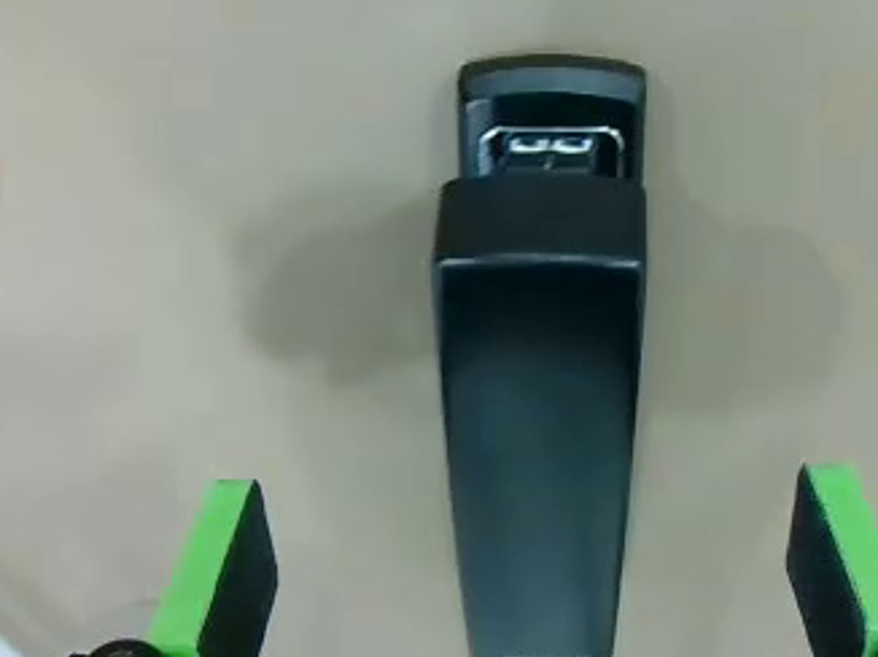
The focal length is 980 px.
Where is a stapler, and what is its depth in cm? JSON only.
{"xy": [545, 416], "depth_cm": 13.6}
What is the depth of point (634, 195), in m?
0.133
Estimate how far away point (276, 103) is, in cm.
17.5
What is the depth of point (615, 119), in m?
0.164
